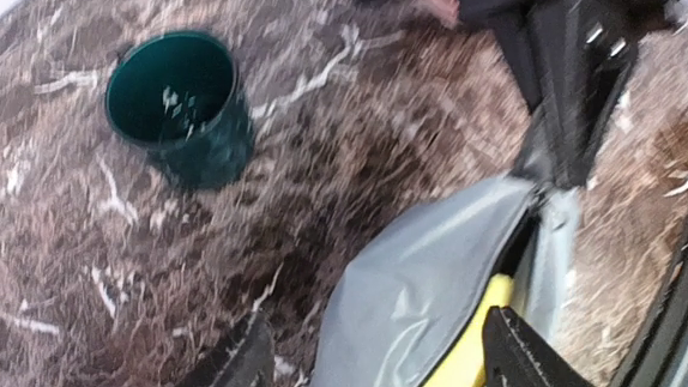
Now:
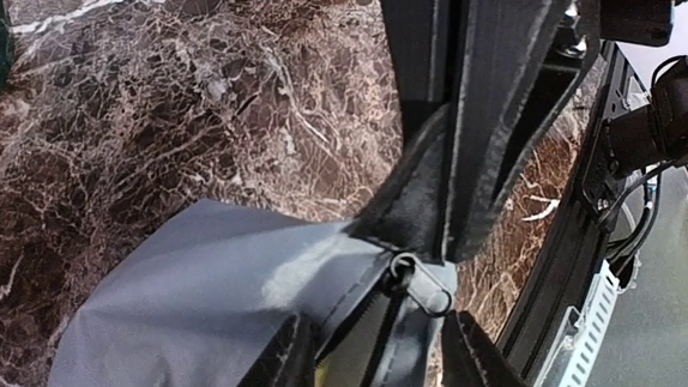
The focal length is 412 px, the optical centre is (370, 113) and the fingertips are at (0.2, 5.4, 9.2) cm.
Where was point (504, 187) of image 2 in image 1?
[591, 142]
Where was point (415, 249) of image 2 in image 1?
[543, 181]
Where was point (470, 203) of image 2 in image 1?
[566, 151]
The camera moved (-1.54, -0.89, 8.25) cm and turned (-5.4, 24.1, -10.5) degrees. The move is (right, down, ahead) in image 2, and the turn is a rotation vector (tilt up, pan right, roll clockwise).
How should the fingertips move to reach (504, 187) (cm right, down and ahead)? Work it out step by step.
Same point in image 1: (591, 142)
Lens distortion: too large to triangulate
Depth by eye ≈ 10.1 cm
Right of the camera = (x - centre x) * depth / focal length = (504 - 370) * 10.1 / 412 = 3.3 cm
Down from the camera = (y - centre y) * depth / focal length = (187 - 113) * 10.1 / 412 = 1.8 cm
From the fingertips = (right, down, depth) - fingertips = (3.3, 1.8, 10.1) - (0.2, 5.4, 9.2) = (3.1, -3.6, 0.9) cm
Between the fingers? no
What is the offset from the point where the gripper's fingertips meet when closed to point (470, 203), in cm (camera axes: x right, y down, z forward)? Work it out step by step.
Same point in image 1: (566, 151)
Lens distortion: too large to triangulate
Depth by eye ≈ 8.7 cm
Right of the camera = (x - centre x) * depth / focal length = (470 - 370) * 8.7 / 412 = 2.1 cm
Down from the camera = (y - centre y) * depth / focal length = (203 - 113) * 8.7 / 412 = 1.9 cm
From the fingertips = (right, down, depth) - fingertips = (2.1, 1.9, 8.7) - (0.2, 5.4, 9.2) = (1.9, -3.5, -0.5) cm
Between the fingers? no
